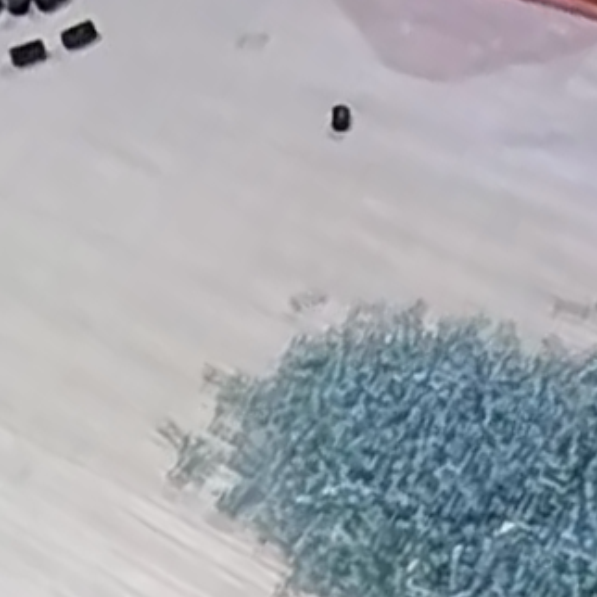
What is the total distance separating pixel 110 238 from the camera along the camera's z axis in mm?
617

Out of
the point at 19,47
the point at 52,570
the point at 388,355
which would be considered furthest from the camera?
the point at 19,47

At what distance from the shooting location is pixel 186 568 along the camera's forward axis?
489mm

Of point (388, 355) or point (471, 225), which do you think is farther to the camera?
point (471, 225)

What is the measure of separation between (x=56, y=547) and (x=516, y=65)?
1.224 ft

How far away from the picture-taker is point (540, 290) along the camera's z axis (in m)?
0.583

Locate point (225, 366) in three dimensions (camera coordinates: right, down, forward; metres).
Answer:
(-0.031, 0.029, 0.554)

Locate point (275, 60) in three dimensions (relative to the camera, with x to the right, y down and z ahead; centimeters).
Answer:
(-1.3, -13.4, 70.8)

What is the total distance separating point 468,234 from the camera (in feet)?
1.994

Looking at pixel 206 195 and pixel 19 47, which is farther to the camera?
pixel 19 47

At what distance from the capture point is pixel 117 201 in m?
0.634

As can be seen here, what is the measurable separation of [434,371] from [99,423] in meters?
0.141

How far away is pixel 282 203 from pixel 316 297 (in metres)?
0.065

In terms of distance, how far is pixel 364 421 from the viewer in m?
0.509

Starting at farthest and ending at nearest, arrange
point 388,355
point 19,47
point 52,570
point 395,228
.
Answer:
point 19,47 > point 395,228 > point 388,355 > point 52,570

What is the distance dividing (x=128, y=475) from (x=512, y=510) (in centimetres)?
15.4

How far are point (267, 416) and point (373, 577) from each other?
0.284ft

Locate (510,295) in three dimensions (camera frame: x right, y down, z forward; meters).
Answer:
(0.098, -0.001, 0.578)

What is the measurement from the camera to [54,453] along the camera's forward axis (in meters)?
0.529

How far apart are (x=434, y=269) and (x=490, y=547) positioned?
0.161m

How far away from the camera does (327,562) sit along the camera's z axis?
479mm

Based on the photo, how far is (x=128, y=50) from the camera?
2.354 ft

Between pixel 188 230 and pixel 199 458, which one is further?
pixel 188 230
